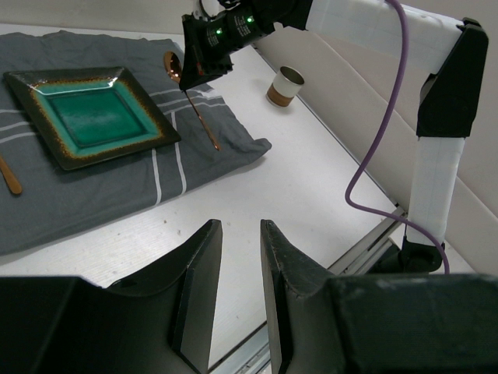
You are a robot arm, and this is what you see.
Taken left-right from the claw, the grey striped cloth at (61, 202) is located 9.9 inches to the left.
The fingertips would come level with the grey striped cloth at (61, 202) after a forward move of 6.5 inches.
